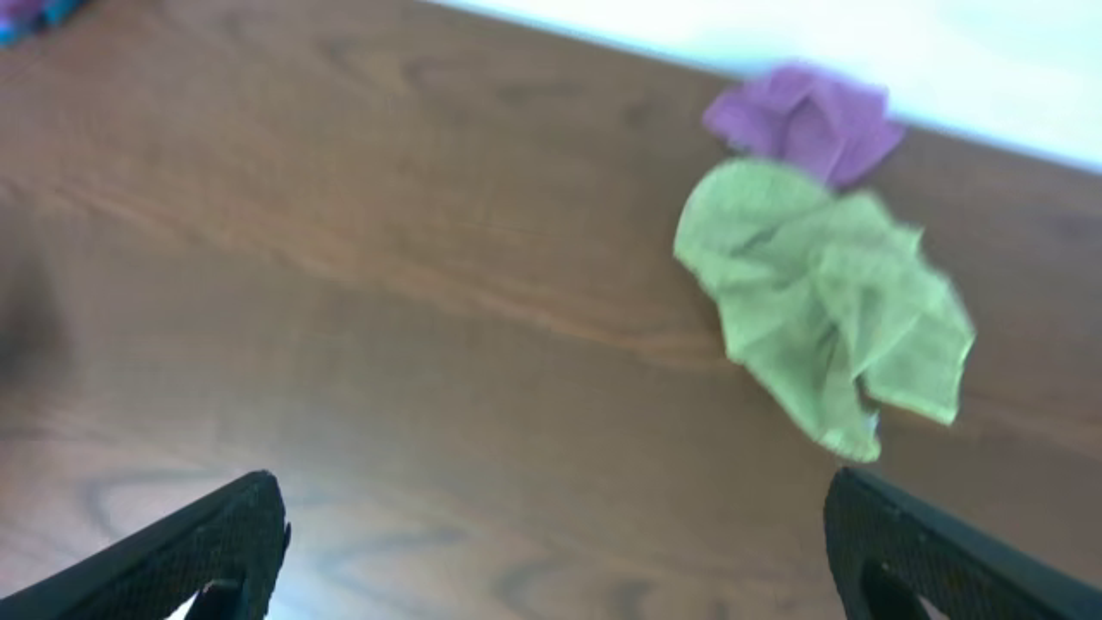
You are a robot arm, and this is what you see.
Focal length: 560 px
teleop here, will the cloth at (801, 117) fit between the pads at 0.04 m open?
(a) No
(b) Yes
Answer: (a)
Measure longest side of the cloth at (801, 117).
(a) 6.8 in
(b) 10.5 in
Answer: (a)
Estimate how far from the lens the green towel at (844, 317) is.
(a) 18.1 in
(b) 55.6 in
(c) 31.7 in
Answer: (a)
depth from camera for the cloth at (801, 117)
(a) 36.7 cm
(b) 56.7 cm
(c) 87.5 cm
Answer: (b)
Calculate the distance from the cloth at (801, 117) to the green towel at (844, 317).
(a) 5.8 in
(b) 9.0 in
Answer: (b)
